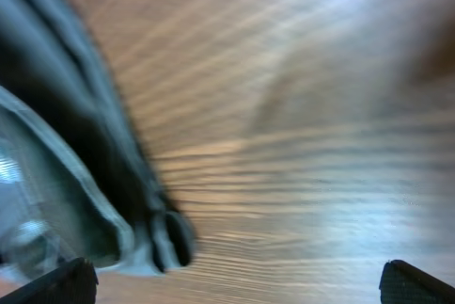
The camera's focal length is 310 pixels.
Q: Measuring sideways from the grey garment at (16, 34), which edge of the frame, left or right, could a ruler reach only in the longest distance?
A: right
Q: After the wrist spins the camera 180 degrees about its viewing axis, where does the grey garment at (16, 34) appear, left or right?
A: right
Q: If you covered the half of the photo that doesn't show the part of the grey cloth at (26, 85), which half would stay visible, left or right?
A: left
